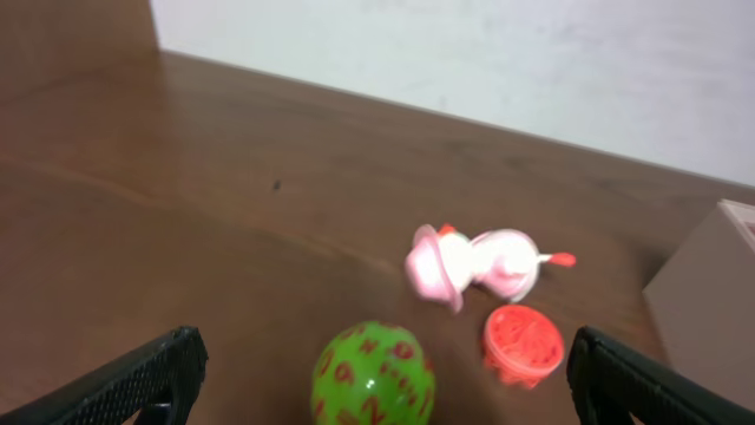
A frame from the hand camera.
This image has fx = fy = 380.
[request] What tool-frame translation puts the tip on the green ball at [373, 377]? Measure in cm. Just the number. Count left and up and forward as positive.
[reply] +0.2, -7.6, +5.6
